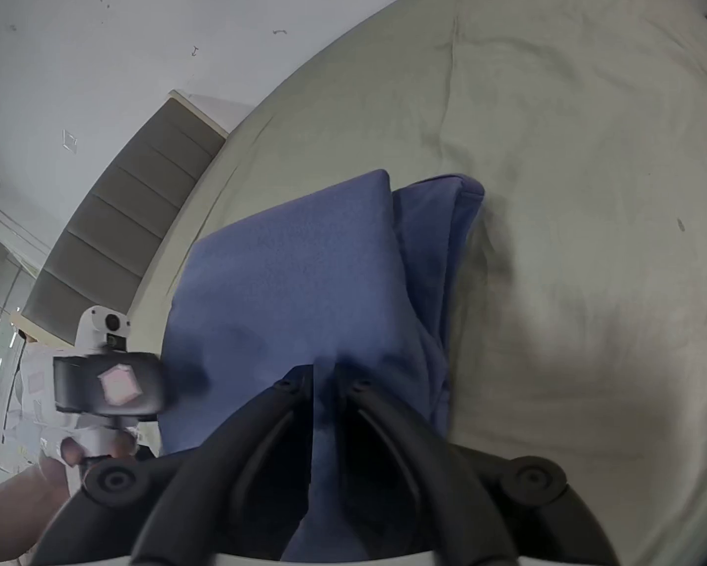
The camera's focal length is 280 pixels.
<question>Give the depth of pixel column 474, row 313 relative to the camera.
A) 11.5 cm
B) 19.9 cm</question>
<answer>A</answer>
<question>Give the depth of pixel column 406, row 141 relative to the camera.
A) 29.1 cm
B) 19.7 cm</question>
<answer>B</answer>
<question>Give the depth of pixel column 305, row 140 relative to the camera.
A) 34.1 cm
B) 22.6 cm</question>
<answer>A</answer>
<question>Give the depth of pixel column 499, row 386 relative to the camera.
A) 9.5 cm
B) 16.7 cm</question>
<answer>A</answer>
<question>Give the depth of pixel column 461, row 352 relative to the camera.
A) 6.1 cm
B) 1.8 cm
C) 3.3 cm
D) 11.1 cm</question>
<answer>D</answer>
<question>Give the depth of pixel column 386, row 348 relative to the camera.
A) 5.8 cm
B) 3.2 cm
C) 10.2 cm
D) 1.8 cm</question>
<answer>C</answer>
